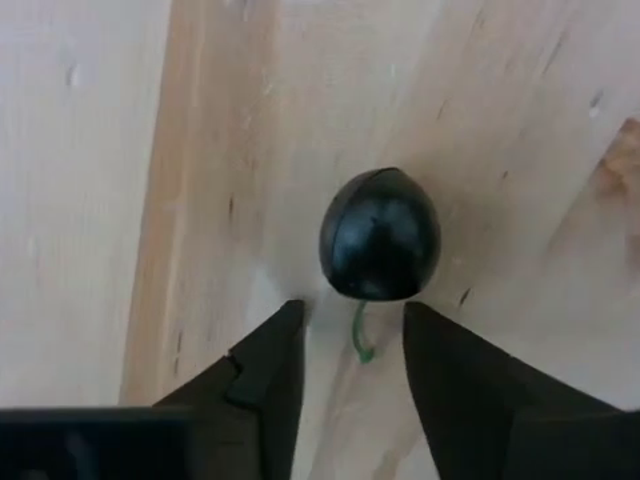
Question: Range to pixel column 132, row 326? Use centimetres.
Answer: 12.2 cm from the camera.

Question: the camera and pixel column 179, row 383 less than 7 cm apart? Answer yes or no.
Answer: No.

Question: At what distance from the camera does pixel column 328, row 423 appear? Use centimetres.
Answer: I'd say 14.3 cm.

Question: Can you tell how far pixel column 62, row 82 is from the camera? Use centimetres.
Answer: Somewhere near 9.1 cm.

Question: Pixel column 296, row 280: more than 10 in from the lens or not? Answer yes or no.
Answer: No.

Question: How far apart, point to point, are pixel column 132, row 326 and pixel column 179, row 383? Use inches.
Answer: Roughly 1.0 in.

